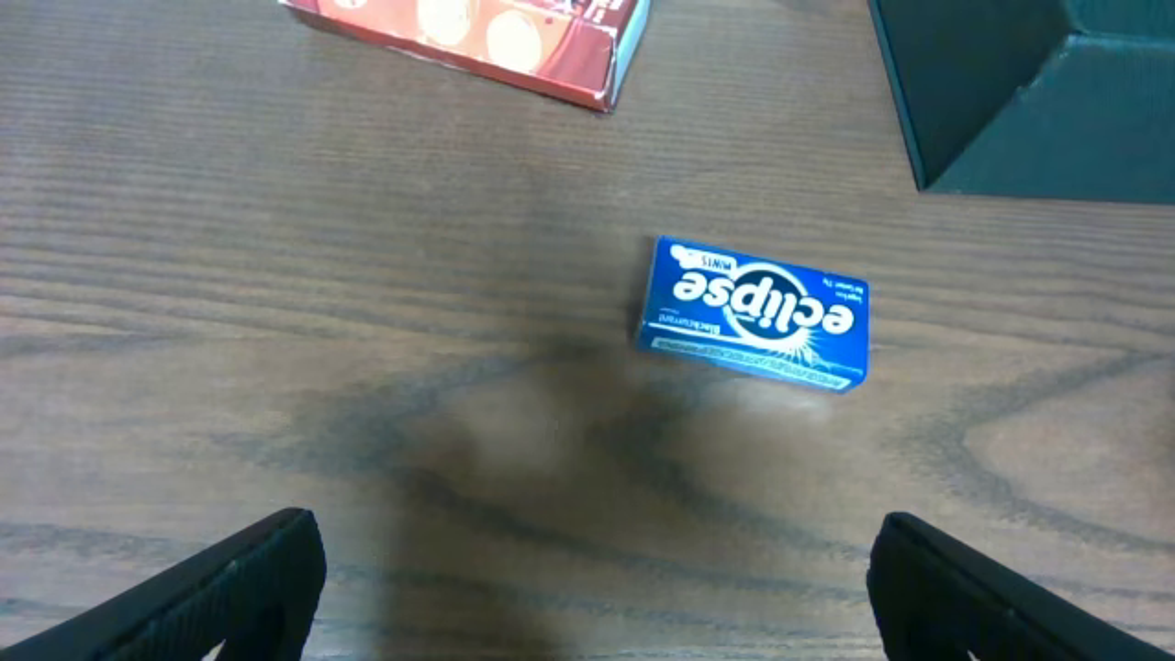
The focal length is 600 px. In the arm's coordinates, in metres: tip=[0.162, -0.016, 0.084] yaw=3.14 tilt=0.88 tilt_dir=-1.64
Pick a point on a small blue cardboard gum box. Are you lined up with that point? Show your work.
Small blue cardboard gum box: at (753, 314)
Where the gripper would land, going straight down: (562, 569)
Gap right in the picture ≈ 0.060 m
Gap up in the picture ≈ 0.078 m
Picture right, in the arm's axes = (cos(yaw), sin(yaw)) = (cos(3.14), sin(3.14)) = (-1.000, 0.002)
Picture up, in the arm's axes = (-sin(yaw), cos(yaw)) = (-0.002, -1.000)
Move = gap right × picture right + gap up × picture up = 0.060 × (-1.000, 0.002) + 0.078 × (-0.002, -1.000) = (-0.060, -0.078) m
Goal = tip + move = (0.162, -0.016) + (-0.060, -0.078) = (0.102, -0.094) m
Distance to move = √((-0.060)² + (-0.078)²) = 0.098 m
Lined up (within 0.02 m)? 0.098 ≥ 0.02, so no
